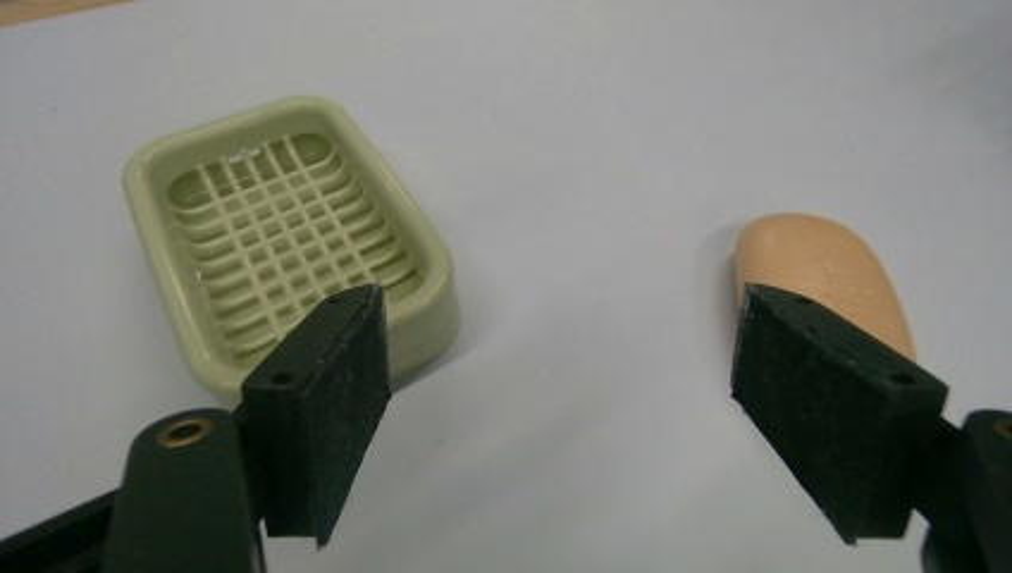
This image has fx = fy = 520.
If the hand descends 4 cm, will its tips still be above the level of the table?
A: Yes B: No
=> A
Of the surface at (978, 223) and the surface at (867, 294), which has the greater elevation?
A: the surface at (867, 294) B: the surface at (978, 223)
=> A
